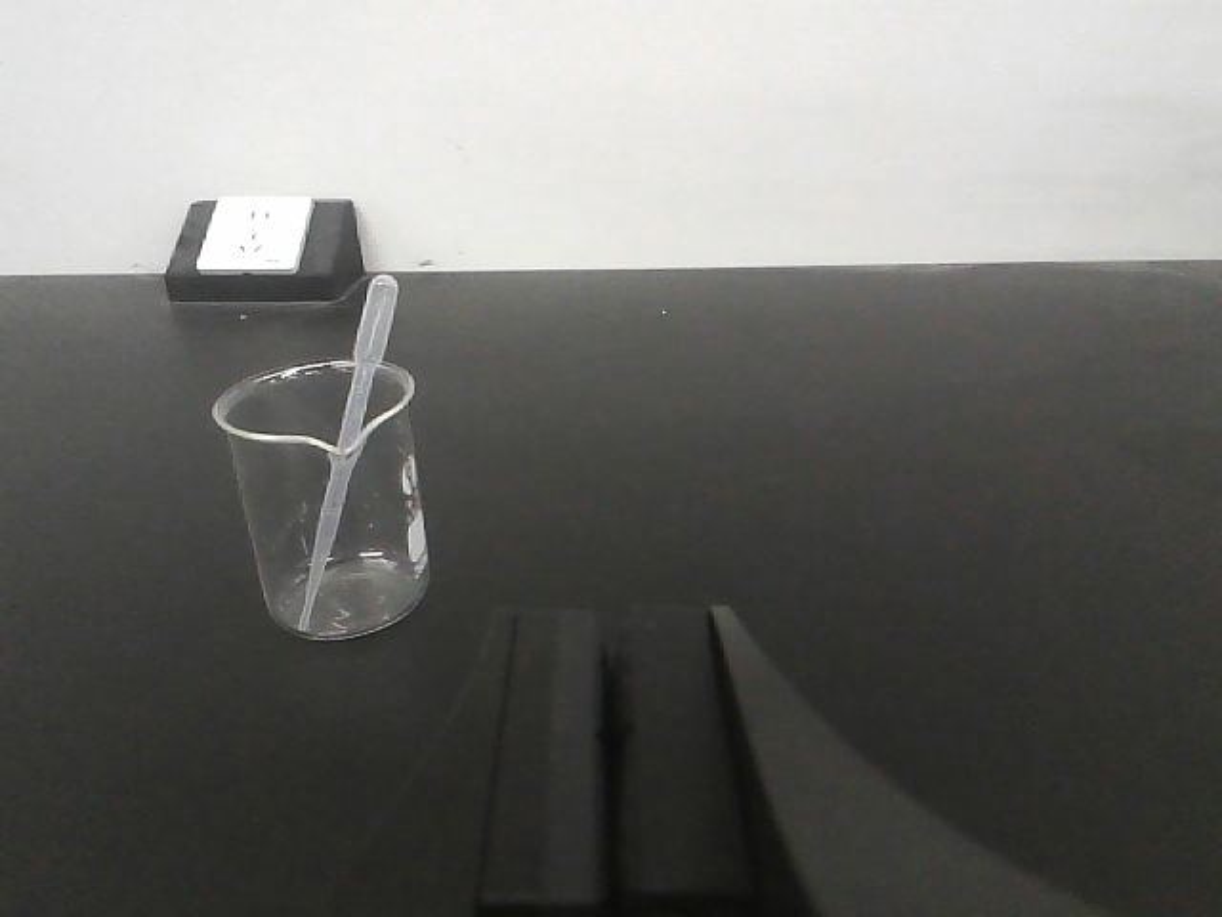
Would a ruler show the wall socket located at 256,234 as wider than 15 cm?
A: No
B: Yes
A
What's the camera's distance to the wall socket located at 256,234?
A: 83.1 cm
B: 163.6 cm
A
